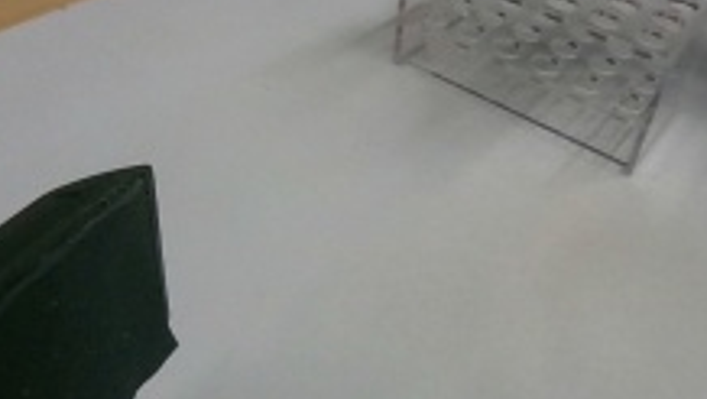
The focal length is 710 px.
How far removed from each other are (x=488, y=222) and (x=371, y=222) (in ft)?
0.18

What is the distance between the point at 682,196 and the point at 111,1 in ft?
1.17

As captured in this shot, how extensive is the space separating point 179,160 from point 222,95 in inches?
2.20

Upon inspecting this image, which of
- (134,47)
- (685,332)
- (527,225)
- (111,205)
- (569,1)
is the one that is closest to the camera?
(111,205)

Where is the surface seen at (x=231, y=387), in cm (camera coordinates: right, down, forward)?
(-4.2, 6.7, 26.1)

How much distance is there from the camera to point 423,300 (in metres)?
0.29

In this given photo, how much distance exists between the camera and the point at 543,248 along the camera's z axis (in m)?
0.32

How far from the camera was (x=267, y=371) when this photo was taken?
26.7cm

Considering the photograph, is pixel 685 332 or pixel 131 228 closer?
pixel 131 228

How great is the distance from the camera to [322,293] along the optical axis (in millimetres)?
293

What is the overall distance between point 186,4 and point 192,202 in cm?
17.9

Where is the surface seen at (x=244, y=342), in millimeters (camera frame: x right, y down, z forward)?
(-40, 54, 275)

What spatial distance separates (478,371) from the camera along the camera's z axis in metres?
0.27

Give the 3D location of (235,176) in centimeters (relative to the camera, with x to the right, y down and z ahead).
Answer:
(-5.5, -1.1, 34.2)

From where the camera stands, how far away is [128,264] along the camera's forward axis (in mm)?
85

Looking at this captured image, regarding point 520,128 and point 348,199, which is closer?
point 348,199

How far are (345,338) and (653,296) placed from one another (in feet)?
0.44

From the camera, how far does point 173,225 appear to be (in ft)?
1.04

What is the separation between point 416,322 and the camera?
11.18 inches

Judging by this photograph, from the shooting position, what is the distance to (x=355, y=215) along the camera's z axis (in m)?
0.33

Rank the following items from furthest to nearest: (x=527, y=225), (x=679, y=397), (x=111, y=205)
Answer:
1. (x=527, y=225)
2. (x=679, y=397)
3. (x=111, y=205)

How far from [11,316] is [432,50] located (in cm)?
35.9

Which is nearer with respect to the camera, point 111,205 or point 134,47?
point 111,205
